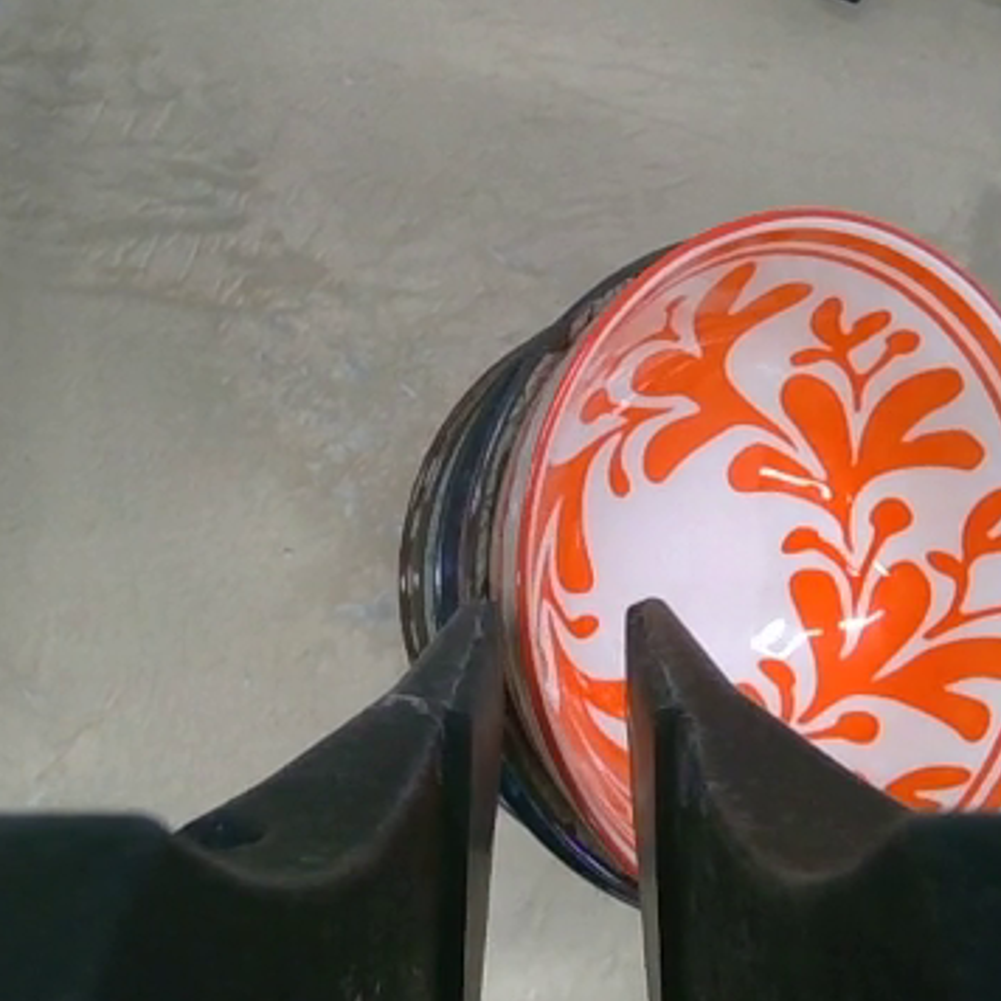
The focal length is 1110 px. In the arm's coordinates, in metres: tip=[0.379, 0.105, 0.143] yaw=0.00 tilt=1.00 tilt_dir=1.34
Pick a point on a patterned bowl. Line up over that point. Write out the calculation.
Patterned bowl: pixel (799, 442)
Where the gripper would land: (543, 621)
Error right in the image ≈ 0.064 m
Error up in the image ≈ 0.033 m
Image right, in the arm's axes = (cos(yaw), sin(yaw)) = (cos(0.00), sin(0.00)) = (1.000, 0.000)
Image up, in the arm's axes = (-sin(yaw), cos(yaw)) = (0.000, 1.000)
Move = error right · image right + error up · image up = 0.064 · (1.000, 0.000) + 0.033 · (0.000, 1.000) = (0.064, 0.033) m
New position = tip + move = (0.379, 0.105) + (0.064, 0.033) = (0.443, 0.138) m
Length of the move = √(0.064² + 0.033²) = 0.072 m
Already lined up (within 0.02 m)? 0.072 ≥ 0.02, so no
